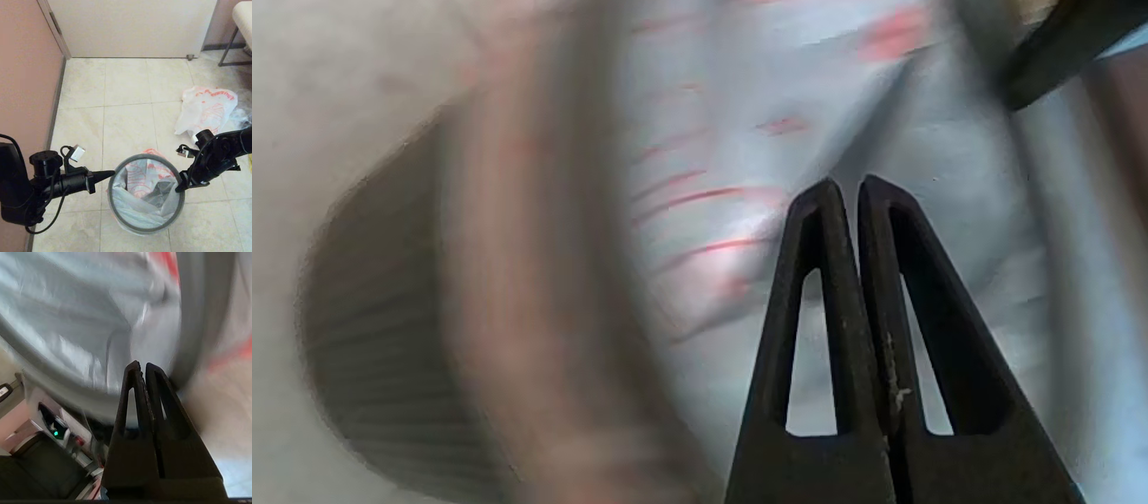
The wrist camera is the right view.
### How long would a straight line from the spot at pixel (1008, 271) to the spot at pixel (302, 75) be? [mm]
354 mm

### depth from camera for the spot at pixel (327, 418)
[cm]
38.1 cm

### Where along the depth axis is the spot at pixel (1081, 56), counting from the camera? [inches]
11.5 in

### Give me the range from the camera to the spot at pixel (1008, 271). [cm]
30.9 cm

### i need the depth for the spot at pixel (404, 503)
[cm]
39.9 cm

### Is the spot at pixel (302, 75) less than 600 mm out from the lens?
yes

